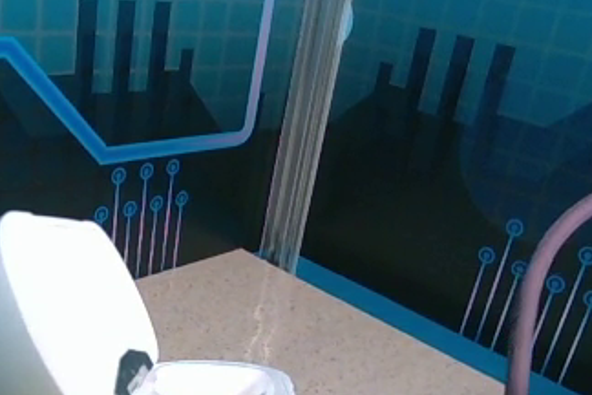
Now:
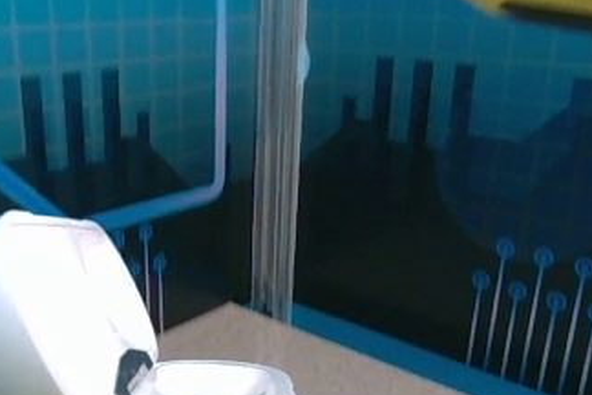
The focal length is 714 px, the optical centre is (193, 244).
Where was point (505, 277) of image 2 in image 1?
[510, 255]
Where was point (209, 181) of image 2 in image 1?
[238, 127]
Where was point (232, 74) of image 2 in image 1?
[276, 24]
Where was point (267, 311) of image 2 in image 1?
[274, 261]
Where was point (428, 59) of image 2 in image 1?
[470, 36]
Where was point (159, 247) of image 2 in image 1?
[183, 185]
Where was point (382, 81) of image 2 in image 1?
[421, 51]
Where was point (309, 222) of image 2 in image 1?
[328, 180]
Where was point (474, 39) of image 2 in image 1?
[518, 22]
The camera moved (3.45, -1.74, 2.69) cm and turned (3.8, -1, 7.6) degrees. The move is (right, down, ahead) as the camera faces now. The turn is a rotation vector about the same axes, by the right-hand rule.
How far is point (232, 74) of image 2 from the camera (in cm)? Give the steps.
Match in image 1: (276, 24)
Lens distortion: small
With the camera's turn undone = (276, 24) rotated by (-3.8, 1, -7.6) degrees = (261, 65)
Parallax in x = 261 − 232 = 29 px
Pixels from centre = 261 − 193 = 68 px
Depth = (focal length × move right − pixels from centre × move ahead) / parallax = (714 × 3.45 − 68 × 2.69) / 29 = (2463.3 − 182.92) / 29 = 2280.38 / 29 = 78.6 cm
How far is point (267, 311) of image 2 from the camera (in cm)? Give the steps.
Match in image 1: (274, 261)
Lens distortion: small
With the camera's turn undone = (274, 261) rotated by (-3.8, 1, -7.6) degrees = (292, 297)
Parallax in x = 292 − 267 = 25 px
Pixels from centre = 292 − 193 = 99 px
Depth = (focal length × move right − pixels from centre × move ahead) / parallax = (714 × 3.45 − 99 × 2.69) / 25 = (2463.3 − 266.31) / 25 = 2196.99 / 25 = 87.9 cm
